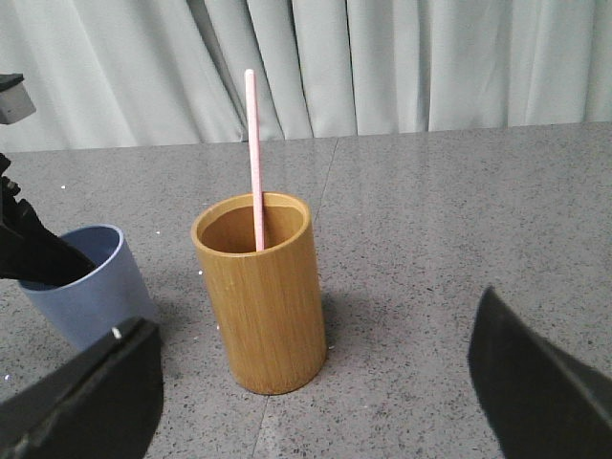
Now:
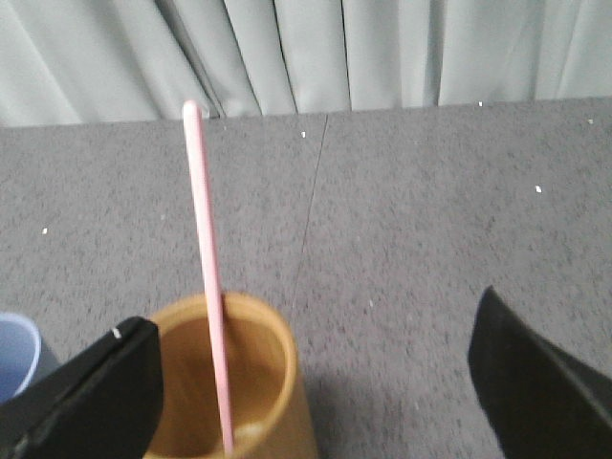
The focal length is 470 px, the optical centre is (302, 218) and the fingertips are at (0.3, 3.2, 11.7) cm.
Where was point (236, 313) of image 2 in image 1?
[271, 202]
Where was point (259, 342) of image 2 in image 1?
[284, 225]
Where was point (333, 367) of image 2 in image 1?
[336, 287]
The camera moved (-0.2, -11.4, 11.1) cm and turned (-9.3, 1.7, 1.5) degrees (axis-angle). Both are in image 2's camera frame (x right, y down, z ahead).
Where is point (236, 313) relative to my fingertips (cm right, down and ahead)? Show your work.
Same point in image 1: (271, 202)
Lens distortion: small
Without the rotation = (271, 202) rotated by (9.3, -1.7, -1.5) degrees = (255, 125)
Parallax in y = 125 - 313 = -188 px
Pixels from centre = 125 - 218 = -93 px
Depth = (focal length * move down - pixels from centre * move ahead) / parallax = (470 * (-11.4) - (-93) * 11.1) / (-188) = (-5358 - (-1032.3)) / (-188) = -4325.7 / (-188) = 23.0 cm
Right of the camera = (x - centre x) * depth / focal length = (236 - 302) * 23.0 / 470 = -3.2 cm
Down from the camera = (y - centre y) * depth / focal length = (313 - 218) * 23.0 / 470 = 4.6 cm
Offset = (right, down, depth) - fingertips = (-3.2, 4.6, 23.0) - (0.3, 3.2, 11.7) = (-3.5, 1.4, 11.3) cm
Between the fingers? no
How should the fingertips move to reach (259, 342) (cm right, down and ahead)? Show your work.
Same point in image 1: (284, 225)
Lens distortion: small
Without the rotation = (284, 225) rotated by (9.3, -1.7, -1.5) degrees = (269, 149)
Parallax in y = 149 - 342 = -193 px
Pixels from centre = 149 - 218 = -69 px
Depth = (focal length * move down - pixels from centre * move ahead) / parallax = (470 * (-11.4) - (-69) * 11.1) / (-193) = (-5358 - (-765.9)) / (-193) = -4592.1 / (-193) = 23.8 cm
Right of the camera = (x - centre x) * depth / focal length = (259 - 302) * 23.8 / 470 = -2.2 cm
Down from the camera = (y - centre y) * depth / focal length = (342 - 218) * 23.8 / 470 = 6.3 cm
Offset = (right, down, depth) - fingertips = (-2.2, 6.3, 23.8) - (0.3, 3.2, 11.7) = (-2.5, 3.1, 12.1) cm
Between the fingers? no
